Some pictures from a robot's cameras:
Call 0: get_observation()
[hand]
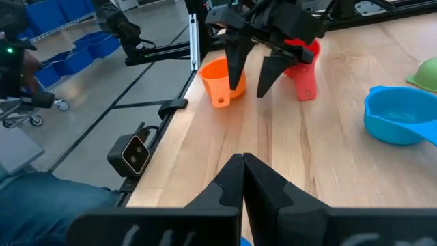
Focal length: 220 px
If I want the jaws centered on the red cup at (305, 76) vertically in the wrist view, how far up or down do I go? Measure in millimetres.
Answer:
up: 2
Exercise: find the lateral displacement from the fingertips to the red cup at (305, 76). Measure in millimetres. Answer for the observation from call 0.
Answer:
right: 128
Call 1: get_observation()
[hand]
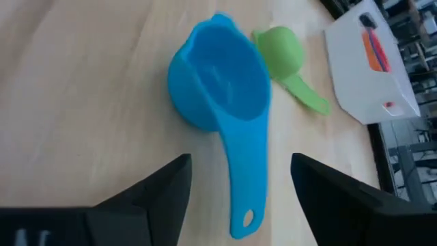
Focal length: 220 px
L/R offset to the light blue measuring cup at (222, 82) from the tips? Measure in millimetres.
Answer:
left: 8
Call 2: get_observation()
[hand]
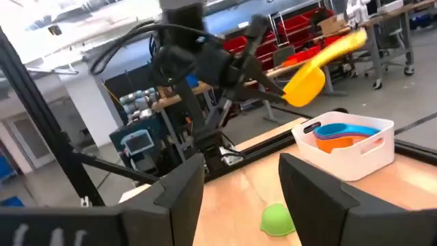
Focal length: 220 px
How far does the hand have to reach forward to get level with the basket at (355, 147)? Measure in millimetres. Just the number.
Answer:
269
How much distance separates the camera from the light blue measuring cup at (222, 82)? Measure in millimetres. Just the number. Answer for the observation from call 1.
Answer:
175
